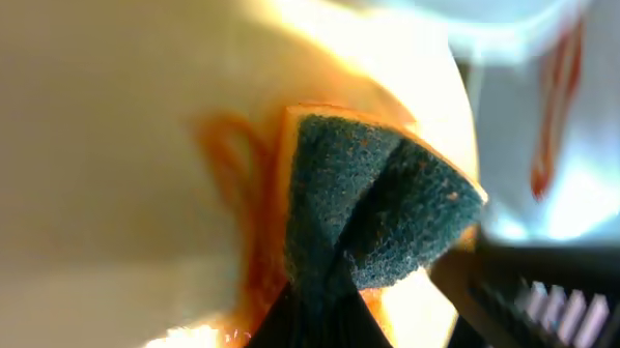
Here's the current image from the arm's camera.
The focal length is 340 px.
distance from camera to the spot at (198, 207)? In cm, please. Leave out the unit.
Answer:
9
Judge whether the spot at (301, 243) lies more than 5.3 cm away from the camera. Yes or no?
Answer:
Yes
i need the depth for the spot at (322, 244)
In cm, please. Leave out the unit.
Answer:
10
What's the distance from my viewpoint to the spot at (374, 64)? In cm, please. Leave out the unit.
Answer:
11
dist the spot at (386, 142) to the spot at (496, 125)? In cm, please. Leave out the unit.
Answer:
8
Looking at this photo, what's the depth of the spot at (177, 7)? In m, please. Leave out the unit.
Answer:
0.07
